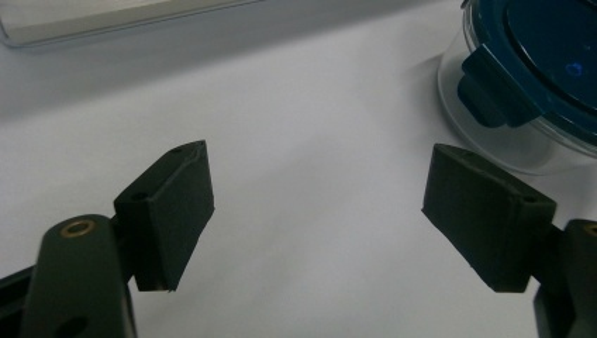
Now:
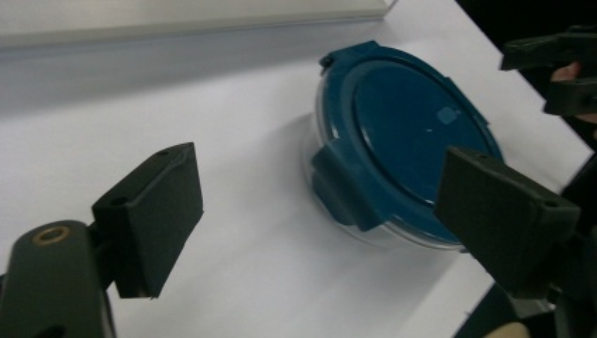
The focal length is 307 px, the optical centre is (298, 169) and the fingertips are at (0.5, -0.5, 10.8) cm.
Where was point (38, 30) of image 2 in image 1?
[86, 14]
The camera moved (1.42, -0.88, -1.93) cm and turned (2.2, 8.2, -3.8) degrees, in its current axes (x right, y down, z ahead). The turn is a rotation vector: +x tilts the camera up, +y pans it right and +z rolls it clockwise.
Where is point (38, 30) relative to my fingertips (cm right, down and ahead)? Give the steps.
Same point in image 1: (86, 14)
Lens distortion: small
With the camera's turn undone = (86, 14) rotated by (-2.2, -8.2, 3.8) degrees = (31, -5)
Shift in y = -5 - 30 = -35 px
Pixels from centre = -5 - 169 = -174 px
Depth = (focal length * move down - pixels from centre * move ahead) / shift = (307 * (-0.88) - (-174) * (-1.93)) / (-35) = (-270.16 - 335.82) / (-35) = -605.98 / (-35) = 17.3 cm
Right of the camera ≈ -14.8 cm
Down from the camera ≈ -7.9 cm
From the fingertips = (right, down, depth) - fingertips = (-14.8, -7.9, 17.3) - (0.5, -0.5, 10.8) = (-15.3, -7.4, 6.5) cm
If I closed now, would that point be between the fingertips? no
